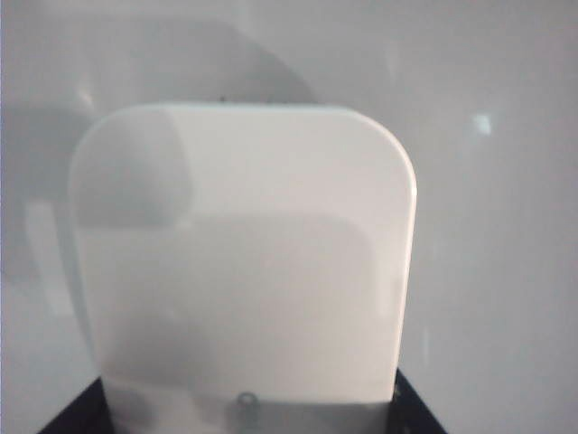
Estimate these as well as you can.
Prompt: In the wrist camera image, what side-to-side and up-down translation aligns the tool tip with the whiteboard eraser at pixel [244, 253] (centimetres)? Count left and down as positive.
Response: (0.1, -3.4)

Prompt: Say the depth of the whiteboard eraser at pixel [244, 253]. Give it in centimetres.
Response: 7.9

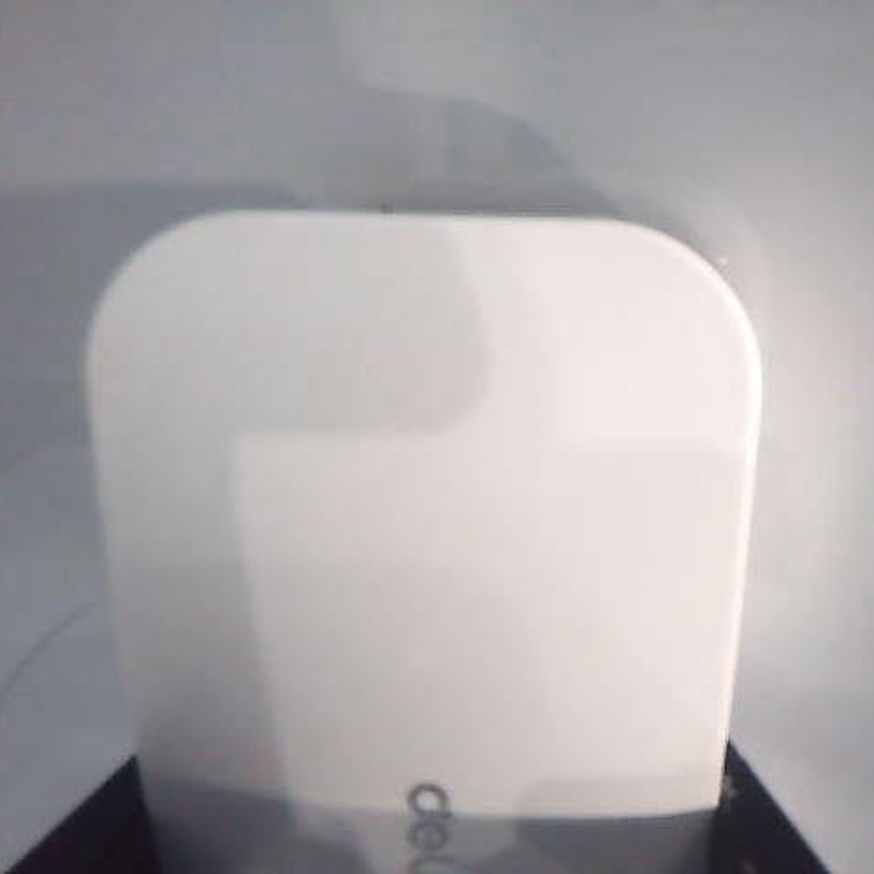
Prompt: In the wrist camera image, what side-to-side and up-down translation aligns the tool tip with the eraser at pixel [423, 528] (centimetres)? Use signs: + is left and down.
Response: (0.1, -3.2)

Prompt: Say the depth of the eraser at pixel [423, 528]. Give it in centimetres.
Response: 8.0

